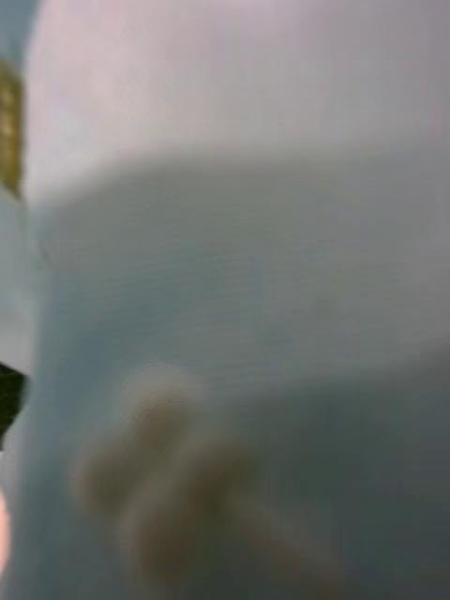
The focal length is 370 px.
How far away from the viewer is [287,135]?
105 millimetres
